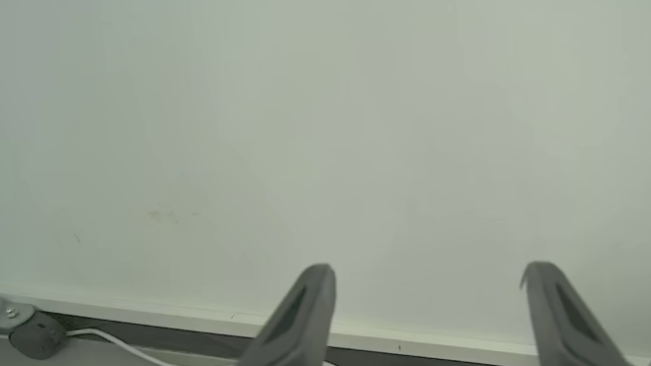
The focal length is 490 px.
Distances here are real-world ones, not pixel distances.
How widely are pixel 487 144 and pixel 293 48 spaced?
15.7 centimetres

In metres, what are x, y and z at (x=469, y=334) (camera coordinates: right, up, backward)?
(0.140, -0.149, -0.452)

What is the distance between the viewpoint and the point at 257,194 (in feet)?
1.465

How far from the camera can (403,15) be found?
0.331 metres

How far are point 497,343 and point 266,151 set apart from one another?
280 millimetres

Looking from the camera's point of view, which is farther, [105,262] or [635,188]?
[105,262]

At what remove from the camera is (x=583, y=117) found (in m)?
0.321

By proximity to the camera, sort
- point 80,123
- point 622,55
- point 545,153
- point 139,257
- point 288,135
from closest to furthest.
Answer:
1. point 622,55
2. point 545,153
3. point 288,135
4. point 80,123
5. point 139,257

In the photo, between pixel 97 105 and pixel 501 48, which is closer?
pixel 501 48

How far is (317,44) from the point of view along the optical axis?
36.2 cm

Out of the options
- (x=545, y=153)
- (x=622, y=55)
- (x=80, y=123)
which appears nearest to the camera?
(x=622, y=55)

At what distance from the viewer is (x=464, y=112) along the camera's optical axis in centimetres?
34.9

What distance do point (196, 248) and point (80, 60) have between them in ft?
0.614

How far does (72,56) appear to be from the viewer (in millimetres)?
436

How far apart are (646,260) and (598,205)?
0.069 metres

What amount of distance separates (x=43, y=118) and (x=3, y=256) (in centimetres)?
21.5

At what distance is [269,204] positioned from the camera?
44.9 centimetres

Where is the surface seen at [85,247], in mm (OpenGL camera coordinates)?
(-246, -69, -550)

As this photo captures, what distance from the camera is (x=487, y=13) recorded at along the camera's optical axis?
31.2 cm

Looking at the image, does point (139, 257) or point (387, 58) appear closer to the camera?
point (387, 58)

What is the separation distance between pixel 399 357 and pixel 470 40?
1.034 feet

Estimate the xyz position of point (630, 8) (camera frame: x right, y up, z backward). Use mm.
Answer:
(185, 108, -281)

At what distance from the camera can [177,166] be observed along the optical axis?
459mm
